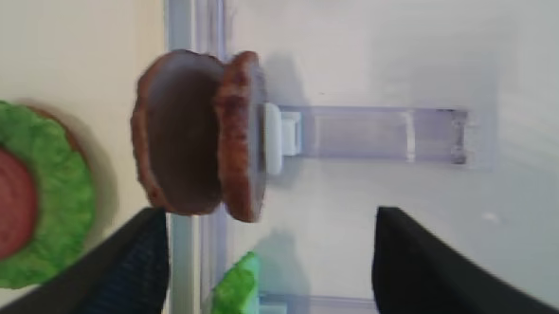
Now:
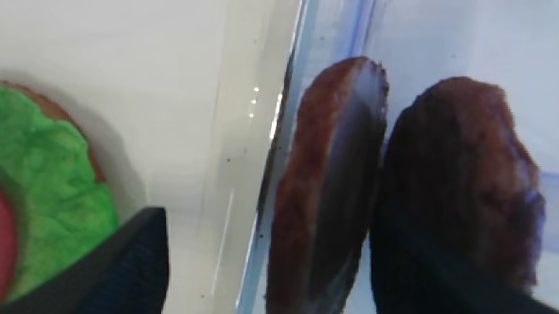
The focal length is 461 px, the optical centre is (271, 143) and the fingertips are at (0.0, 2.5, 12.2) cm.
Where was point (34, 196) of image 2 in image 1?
[40, 165]
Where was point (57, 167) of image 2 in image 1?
[50, 145]
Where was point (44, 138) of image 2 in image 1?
[40, 130]
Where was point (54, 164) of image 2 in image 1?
[48, 144]
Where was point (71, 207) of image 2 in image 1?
[61, 168]
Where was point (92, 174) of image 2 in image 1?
[68, 146]
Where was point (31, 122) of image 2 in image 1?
[31, 122]
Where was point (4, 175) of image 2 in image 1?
[23, 155]
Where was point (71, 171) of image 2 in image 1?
[56, 146]
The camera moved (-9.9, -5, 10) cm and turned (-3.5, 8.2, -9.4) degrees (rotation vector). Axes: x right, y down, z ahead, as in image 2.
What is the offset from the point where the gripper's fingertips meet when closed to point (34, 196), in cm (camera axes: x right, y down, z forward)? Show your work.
Match in image 1: (40, 165)
Lens distortion: small
With the camera's turn undone = (40, 165) rotated by (3.5, -8.2, 9.4) degrees = (-48, 90)
Parallax in y = 90 − 196 = -106 px
Pixels from centre = 90 − 143 = -53 px
Depth = (focal length × move down − pixels from centre × move ahead) / parallax = (461 × (-5) − (-53) × 10) / (-106) = (-2305 − (-530)) / (-106) = -1775 / (-106) = 16.7 cm
Right of the camera = (x − centre x) × depth / focal length = (34 − 271) × 16.7 / 461 = -8.6 cm
Down from the camera = (y − centre y) × depth / focal length = (196 − 143) × 16.7 / 461 = 1.9 cm
Offset = (right, down, depth) − fingertips = (-8.6, 1.9, 16.7) − (0.0, 2.5, 12.2) = (-8.6, -0.6, 4.5) cm
Would the fingertips close on that exact spot? no
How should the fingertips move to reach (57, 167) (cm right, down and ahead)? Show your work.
Match in image 1: (50, 145)
Lens distortion: small
With the camera's turn undone = (50, 145) rotated by (3.5, -8.2, 9.4) degrees = (-33, 71)
Parallax in y = 71 − 167 = -96 px
Pixels from centre = 71 − 143 = -72 px
Depth = (focal length × move down − pixels from centre × move ahead) / parallax = (461 × (-5) − (-72) × 10) / (-96) = (-2305 − (-720)) / (-96) = -1585 / (-96) = 16.5 cm
Right of the camera = (x − centre x) × depth / focal length = (57 − 271) × 16.5 / 461 = -7.7 cm
Down from the camera = (y − centre y) × depth / focal length = (167 − 143) × 16.5 / 461 = 0.9 cm
Offset = (right, down, depth) − fingertips = (-7.7, 0.9, 16.5) − (0.0, 2.5, 12.2) = (-7.7, -1.6, 4.3) cm
Would the fingertips close on that exact spot? no
